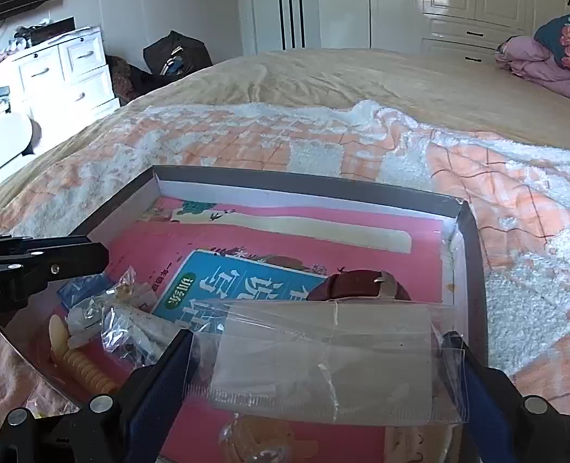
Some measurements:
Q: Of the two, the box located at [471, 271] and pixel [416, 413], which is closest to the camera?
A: pixel [416, 413]
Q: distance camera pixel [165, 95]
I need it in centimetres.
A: 82.7
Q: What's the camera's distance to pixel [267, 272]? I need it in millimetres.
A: 234
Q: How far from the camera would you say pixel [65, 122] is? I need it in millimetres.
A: 1233
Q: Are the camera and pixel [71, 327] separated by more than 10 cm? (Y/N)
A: Y
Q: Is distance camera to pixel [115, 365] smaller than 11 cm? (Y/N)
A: N
